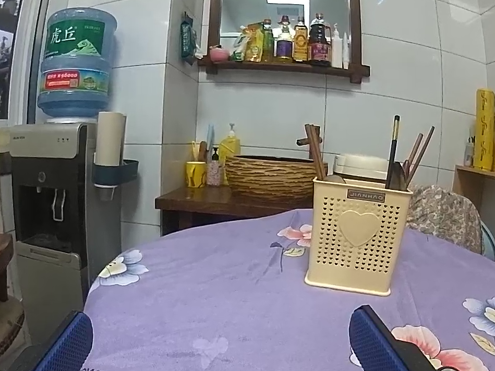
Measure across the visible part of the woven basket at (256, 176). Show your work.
Actual size ≈ 13.8 cm
Edge pixels: (267, 198), (270, 157)
Size in the image = √((270 - 267)² + (198 - 157)²) = 41 px
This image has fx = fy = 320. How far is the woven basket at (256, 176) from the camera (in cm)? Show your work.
Depth = focal length × actual size / size in the image = 320 × 13.8 / 41 = 107.7 cm
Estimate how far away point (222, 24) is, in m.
1.342
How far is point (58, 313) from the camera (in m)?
1.028
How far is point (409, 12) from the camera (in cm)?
111.6
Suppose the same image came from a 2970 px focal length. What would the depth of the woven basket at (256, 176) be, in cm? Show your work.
Depth = focal length × actual size / size in the image = 2970 × 13.8 / 41 = 999.7 cm
